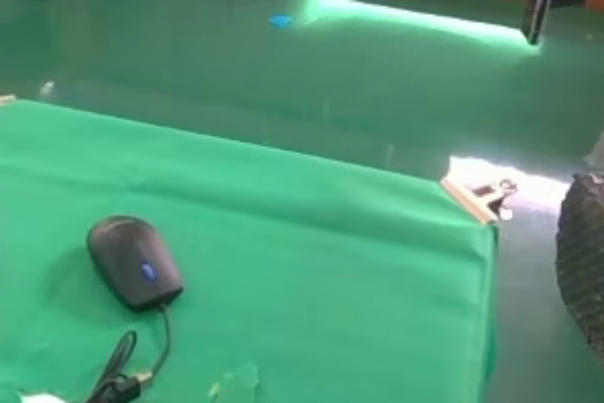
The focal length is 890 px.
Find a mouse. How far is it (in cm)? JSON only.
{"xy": [137, 259], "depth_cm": 70.6}
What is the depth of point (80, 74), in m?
2.550
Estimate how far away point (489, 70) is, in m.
2.631
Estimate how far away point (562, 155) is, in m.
2.239
